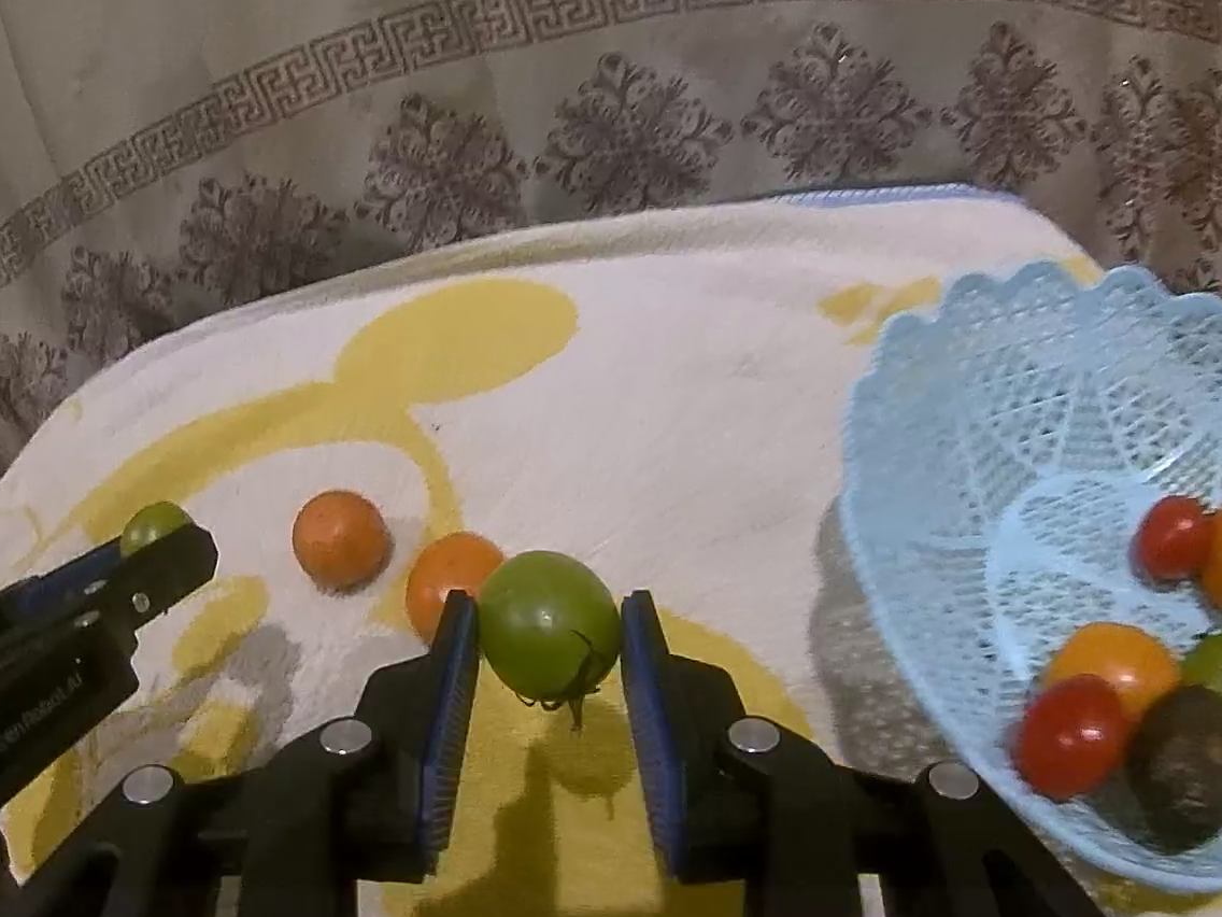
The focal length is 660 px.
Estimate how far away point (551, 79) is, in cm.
41.2
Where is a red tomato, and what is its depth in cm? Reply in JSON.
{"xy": [1074, 735], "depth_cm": 9.7}
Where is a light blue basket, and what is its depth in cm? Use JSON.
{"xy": [1013, 434], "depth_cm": 19.4}
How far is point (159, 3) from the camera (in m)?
0.362
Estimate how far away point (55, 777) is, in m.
0.206
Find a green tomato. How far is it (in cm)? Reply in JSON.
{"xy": [548, 614], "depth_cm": 11.6}
